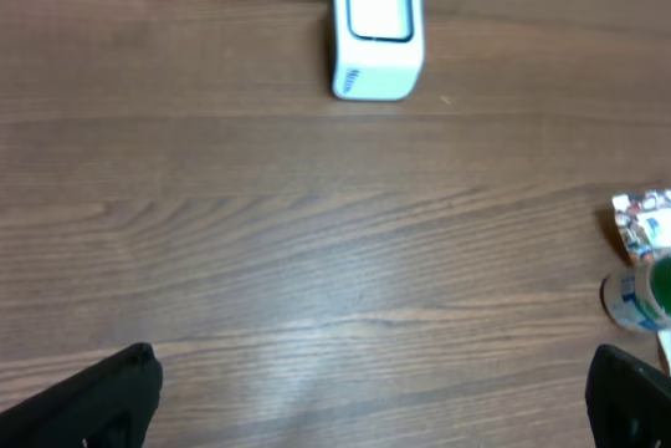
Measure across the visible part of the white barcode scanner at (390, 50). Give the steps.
Physical span ≈ 9.0 cm
Edges: (336, 50), (423, 50)
Span in the image = 423 - 336 = 87 px
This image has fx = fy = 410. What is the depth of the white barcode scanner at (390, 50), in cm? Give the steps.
Depth = focal length · physical span / span in the image = 410 · 9.0 / 87 = 42.4 cm
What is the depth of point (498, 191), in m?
0.449
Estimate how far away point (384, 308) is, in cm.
37.0
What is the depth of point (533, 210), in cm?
45.1
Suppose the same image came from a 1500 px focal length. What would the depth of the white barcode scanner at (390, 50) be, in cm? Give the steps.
Depth = focal length · physical span / span in the image = 1500 · 9.0 / 87 = 155.2 cm
